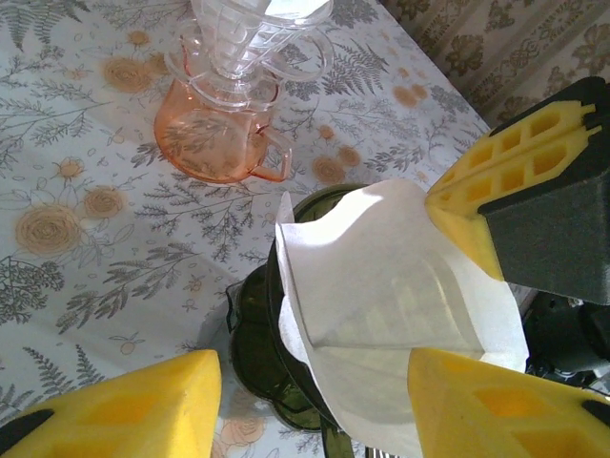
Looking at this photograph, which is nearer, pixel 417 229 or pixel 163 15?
pixel 417 229

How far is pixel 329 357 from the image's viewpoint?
12.2 cm

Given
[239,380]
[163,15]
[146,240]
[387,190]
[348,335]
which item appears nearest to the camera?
[348,335]

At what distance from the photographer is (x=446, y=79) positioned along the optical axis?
2.017 ft

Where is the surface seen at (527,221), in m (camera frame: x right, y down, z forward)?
(0.067, -0.002, 0.113)

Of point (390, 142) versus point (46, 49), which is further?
point (390, 142)

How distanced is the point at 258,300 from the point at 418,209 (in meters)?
0.096

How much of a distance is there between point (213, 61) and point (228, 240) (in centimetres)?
14.2

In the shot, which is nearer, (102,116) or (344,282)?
(344,282)

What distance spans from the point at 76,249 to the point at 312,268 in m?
0.220

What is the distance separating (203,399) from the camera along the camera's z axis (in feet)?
0.263

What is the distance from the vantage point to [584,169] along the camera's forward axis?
0.326ft

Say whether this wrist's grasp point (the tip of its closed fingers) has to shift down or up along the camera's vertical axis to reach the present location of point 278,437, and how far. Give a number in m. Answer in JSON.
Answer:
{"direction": "down", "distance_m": 0.117}

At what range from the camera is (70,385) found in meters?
0.232

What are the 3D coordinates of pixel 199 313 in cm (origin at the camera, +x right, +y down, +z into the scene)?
(-8.3, 6.4, 28.4)

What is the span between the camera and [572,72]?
0.545 meters

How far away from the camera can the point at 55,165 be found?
11.39 inches

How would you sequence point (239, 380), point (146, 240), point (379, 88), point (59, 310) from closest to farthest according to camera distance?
point (239, 380) < point (59, 310) < point (146, 240) < point (379, 88)

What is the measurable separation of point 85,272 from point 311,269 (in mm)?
211

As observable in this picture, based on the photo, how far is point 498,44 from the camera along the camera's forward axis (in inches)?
23.52

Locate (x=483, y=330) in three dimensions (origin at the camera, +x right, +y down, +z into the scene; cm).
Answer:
(6.9, 4.0, 14.6)

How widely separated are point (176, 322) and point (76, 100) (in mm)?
215

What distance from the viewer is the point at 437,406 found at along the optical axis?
74 mm

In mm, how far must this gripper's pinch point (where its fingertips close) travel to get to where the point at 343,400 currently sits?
34

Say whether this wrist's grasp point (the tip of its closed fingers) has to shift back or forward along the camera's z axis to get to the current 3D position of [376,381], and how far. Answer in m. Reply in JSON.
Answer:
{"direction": "forward", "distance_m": 0.033}

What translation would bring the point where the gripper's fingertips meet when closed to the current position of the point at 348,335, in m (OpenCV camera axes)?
(0.012, 0.002, 0.035)

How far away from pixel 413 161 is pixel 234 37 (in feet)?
1.011
